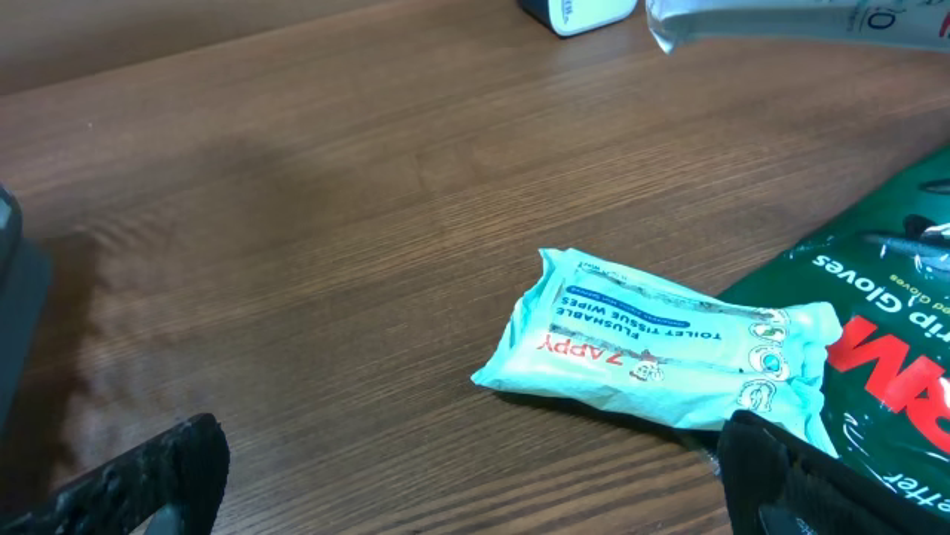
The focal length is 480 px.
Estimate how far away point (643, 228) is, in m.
0.265
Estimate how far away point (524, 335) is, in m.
0.195
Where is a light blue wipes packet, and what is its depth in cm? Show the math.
Location: (621, 342)
Opposite edges: (653, 421), (681, 287)
Apparent span = √((681 − 653)² + (421 − 287)²) = 137 px
True span ≈ 5.6 cm
Distance from the camera = focal length × true span / apparent span = 480 × 5.6 / 137 = 19.6 cm
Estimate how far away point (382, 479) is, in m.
0.193
